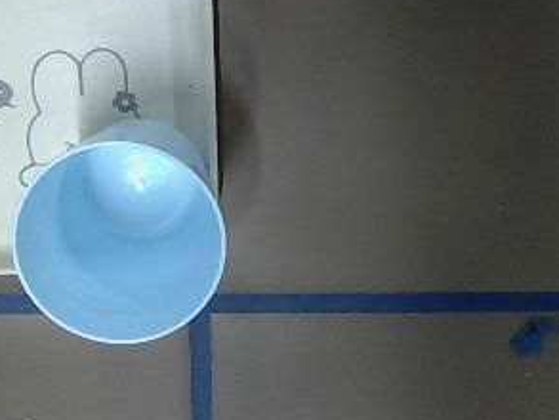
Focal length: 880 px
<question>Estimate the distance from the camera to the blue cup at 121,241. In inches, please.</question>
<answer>around 15.4 inches</answer>
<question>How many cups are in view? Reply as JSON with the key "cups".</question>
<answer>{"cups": 1}</answer>
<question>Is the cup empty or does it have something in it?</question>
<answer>looks empty</answer>
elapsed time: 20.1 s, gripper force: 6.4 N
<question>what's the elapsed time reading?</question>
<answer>The elapsed time is 20.1 s.</answer>
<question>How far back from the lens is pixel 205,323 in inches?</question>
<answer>around 16.6 inches</answer>
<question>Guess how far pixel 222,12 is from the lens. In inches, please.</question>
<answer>around 14.8 inches</answer>
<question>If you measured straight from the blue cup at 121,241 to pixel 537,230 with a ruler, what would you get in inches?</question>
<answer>around 7.5 inches</answer>
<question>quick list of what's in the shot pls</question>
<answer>light blue cup, white item with bunny drawing, blue tape, crumpled blue bit</answer>
